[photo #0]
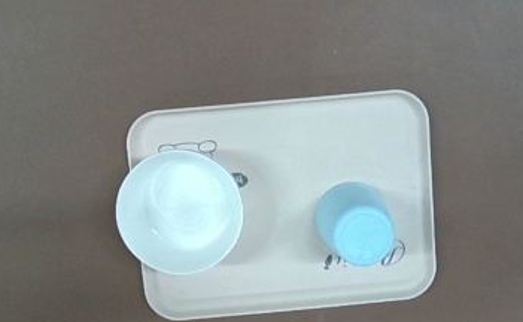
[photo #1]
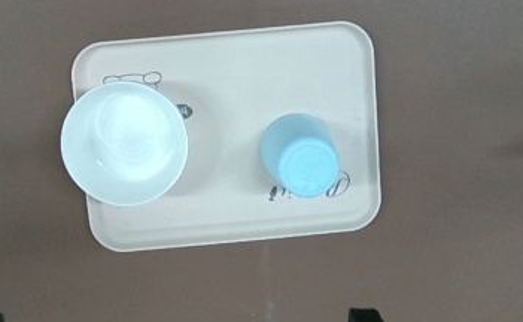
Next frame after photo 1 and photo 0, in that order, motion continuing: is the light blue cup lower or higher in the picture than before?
lower
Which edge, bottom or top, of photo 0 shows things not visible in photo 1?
top
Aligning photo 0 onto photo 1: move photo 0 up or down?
up
